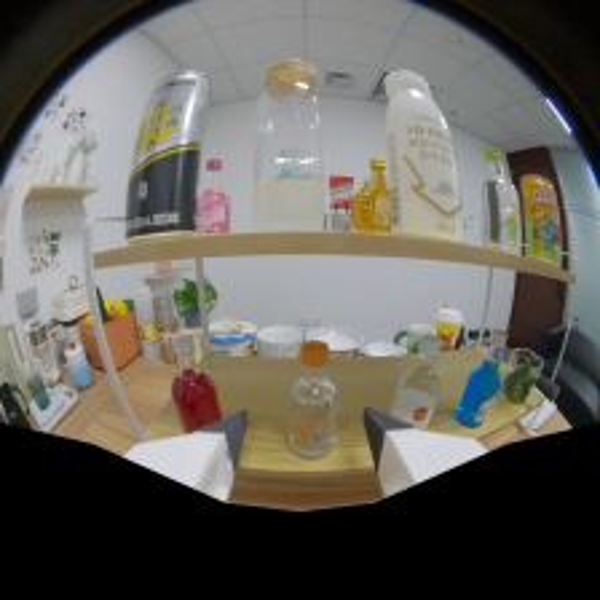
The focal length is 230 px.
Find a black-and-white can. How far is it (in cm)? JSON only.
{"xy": [167, 156], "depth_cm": 10.8}
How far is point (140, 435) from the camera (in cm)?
14.4
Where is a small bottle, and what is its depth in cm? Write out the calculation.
Location: (312, 419)
Endpoints: (290, 399), (336, 399)
Span in pixels = 336 - 290 = 46 px
Real span ≈ 3.2 cm
Distance from the camera = focal length · real span / span in pixels = 230 · 3.2 / 46 = 16.0 cm
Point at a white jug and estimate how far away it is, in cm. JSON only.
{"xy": [421, 159], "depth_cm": 10.9}
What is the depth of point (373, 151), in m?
1.71
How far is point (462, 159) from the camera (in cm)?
165.4
